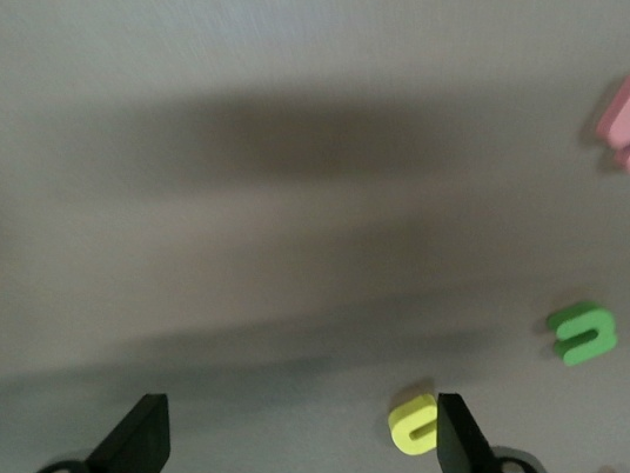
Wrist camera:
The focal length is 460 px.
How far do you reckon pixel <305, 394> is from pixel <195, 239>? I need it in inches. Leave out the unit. 3
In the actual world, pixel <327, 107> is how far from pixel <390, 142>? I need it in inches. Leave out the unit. 1
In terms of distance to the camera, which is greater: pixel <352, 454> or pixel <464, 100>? pixel <352, 454>
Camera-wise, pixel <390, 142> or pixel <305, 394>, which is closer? pixel <390, 142>
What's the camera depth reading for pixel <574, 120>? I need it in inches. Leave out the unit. 6
